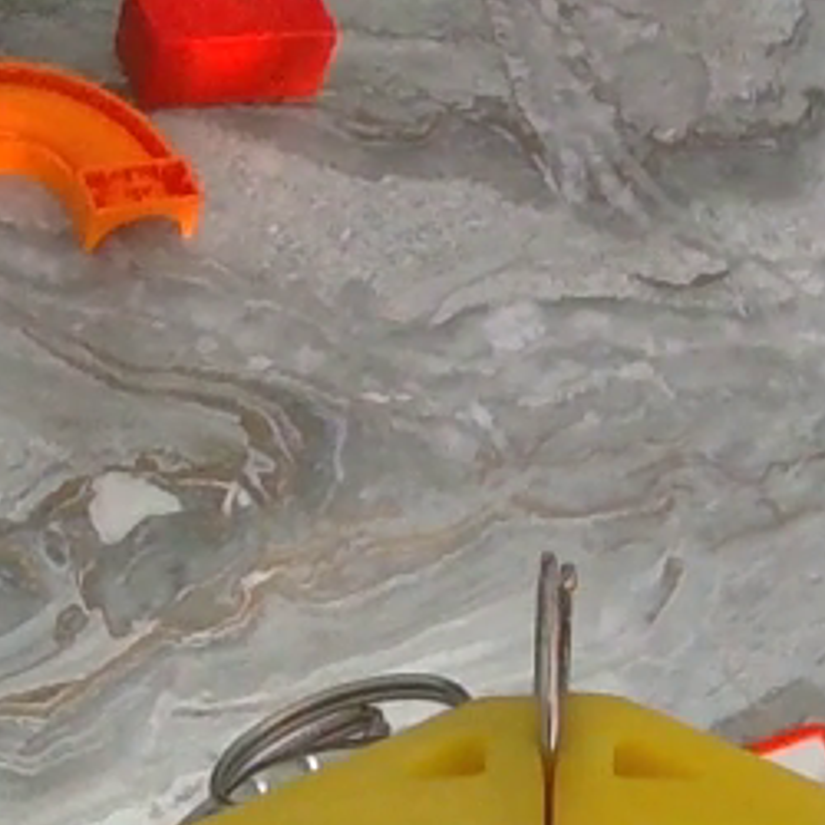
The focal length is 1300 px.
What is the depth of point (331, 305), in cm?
38.2
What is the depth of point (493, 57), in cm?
47.8
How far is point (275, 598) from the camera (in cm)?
32.1
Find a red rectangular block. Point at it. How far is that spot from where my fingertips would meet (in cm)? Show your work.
Where the fingertips would meet: pixel (542, 776), depth ≈ 9.3 cm
Red rectangular block: pixel (202, 37), depth ≈ 38.5 cm
Forward = object depth - fingertip depth = 38.5 - 9.3 = 29.2 cm
Right of the fingertips ≈ -9.7 cm
Down from the fingertips ≈ -11.0 cm
Straight-line distance = √(forward² + right² + down²) = √(29.2² + (-9.7)² + (-11.0)²) = 32.7 cm
